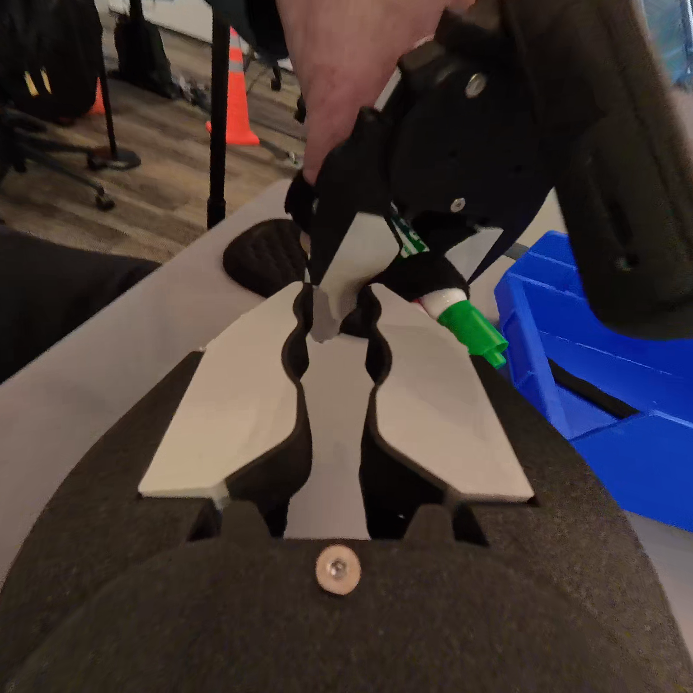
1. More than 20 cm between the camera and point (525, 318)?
yes
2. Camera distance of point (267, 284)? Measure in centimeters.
31.9 cm
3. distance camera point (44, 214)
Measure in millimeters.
1405 mm
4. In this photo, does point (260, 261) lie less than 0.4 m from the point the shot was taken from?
yes
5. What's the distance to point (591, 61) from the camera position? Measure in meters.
0.068 m
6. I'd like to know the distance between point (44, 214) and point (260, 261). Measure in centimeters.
164.5 cm
